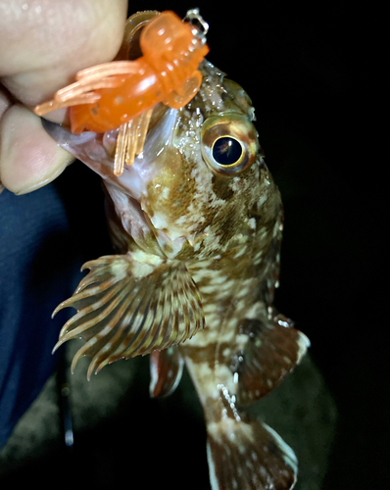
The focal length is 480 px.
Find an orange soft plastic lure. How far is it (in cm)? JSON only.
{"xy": [136, 84], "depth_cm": 10.5}
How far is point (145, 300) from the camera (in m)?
0.15
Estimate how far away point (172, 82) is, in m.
0.11
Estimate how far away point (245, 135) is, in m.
0.13
